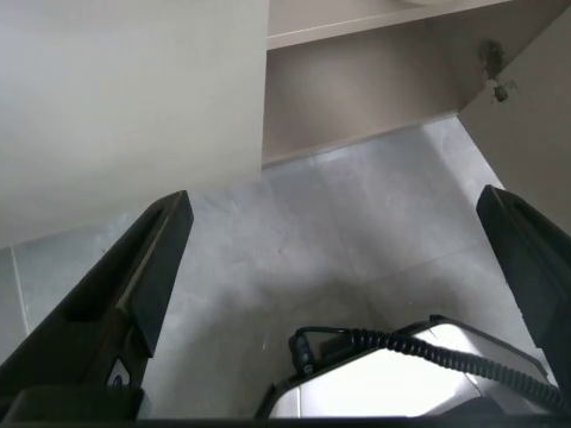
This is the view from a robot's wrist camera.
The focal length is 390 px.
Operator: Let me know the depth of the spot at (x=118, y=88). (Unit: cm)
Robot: 30.9 centimeters
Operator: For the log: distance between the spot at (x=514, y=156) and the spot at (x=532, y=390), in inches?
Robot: 14.4 inches
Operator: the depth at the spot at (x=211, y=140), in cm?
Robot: 45.8 centimeters
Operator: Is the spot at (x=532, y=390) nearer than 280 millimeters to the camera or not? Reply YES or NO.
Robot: NO
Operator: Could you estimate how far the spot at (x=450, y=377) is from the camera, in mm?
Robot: 467 millimeters
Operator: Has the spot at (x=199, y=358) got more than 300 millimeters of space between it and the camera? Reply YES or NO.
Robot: YES
